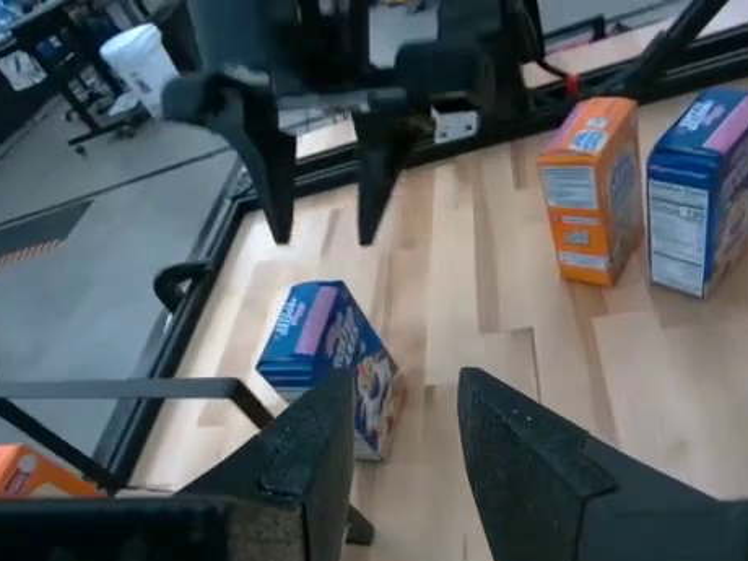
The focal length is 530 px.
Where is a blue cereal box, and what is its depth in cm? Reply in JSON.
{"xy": [706, 163], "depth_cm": 30.3}
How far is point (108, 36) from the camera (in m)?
4.26
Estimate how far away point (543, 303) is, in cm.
43.1
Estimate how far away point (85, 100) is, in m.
4.59
